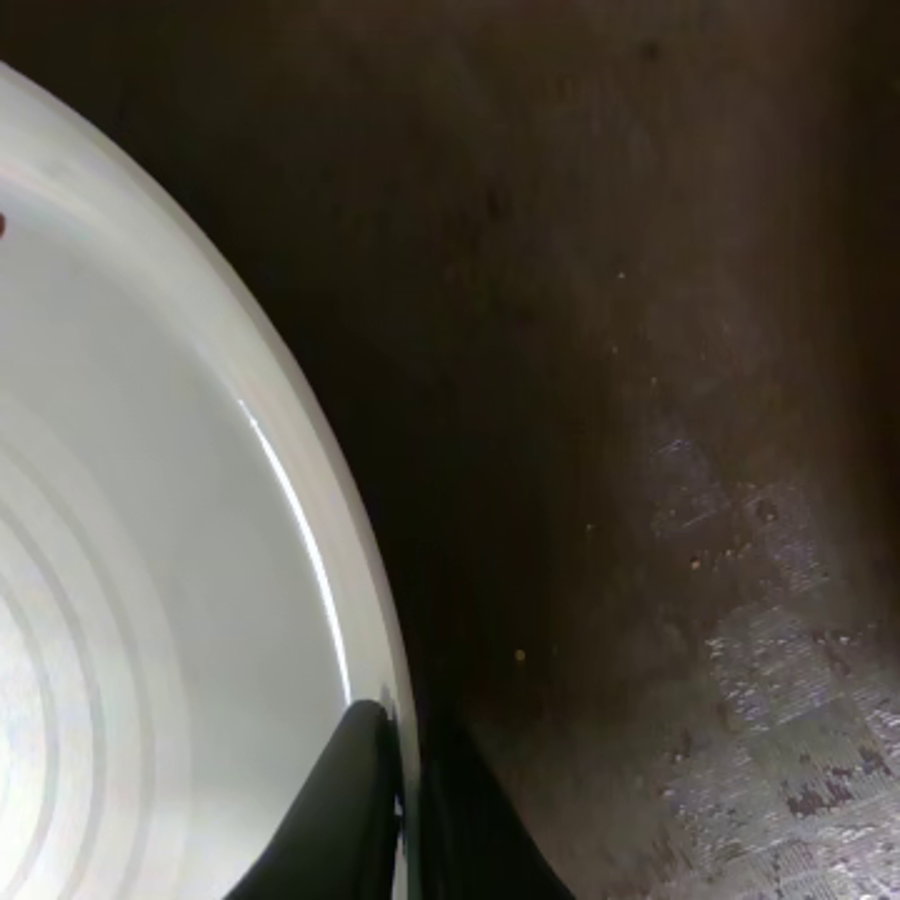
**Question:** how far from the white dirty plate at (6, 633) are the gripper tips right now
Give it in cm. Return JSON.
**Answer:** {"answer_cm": 5.9}

